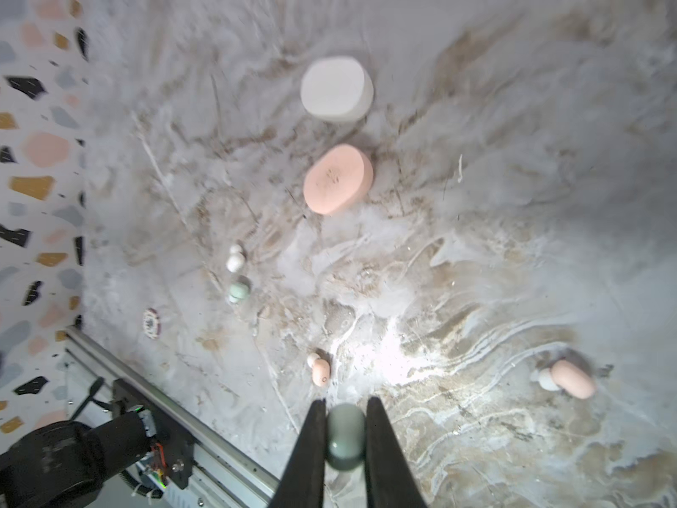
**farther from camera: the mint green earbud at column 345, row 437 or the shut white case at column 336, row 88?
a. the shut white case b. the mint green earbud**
a

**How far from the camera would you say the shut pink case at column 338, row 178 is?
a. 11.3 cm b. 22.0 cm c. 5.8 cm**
b

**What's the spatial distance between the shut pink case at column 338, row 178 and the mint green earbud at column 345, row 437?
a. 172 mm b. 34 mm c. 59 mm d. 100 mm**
a

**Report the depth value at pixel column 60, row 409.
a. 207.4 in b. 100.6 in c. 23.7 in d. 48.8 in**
c

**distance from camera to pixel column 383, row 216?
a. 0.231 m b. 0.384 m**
a

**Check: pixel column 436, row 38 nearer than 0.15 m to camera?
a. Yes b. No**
b

